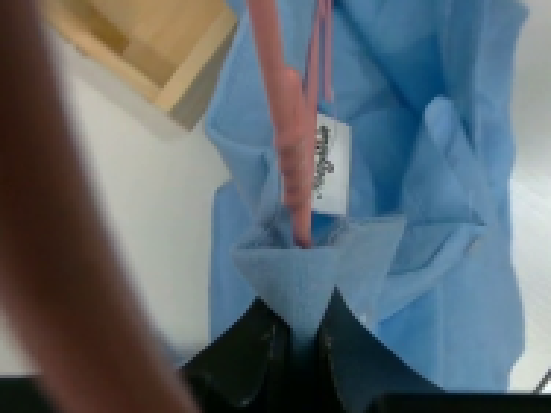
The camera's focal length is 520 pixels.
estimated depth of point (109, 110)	0.46 m
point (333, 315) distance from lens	0.11 m
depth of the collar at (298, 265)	0.11 m
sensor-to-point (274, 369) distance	0.08 m
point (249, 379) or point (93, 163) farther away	point (93, 163)
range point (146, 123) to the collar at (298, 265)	0.37 m
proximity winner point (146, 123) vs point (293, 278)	point (293, 278)
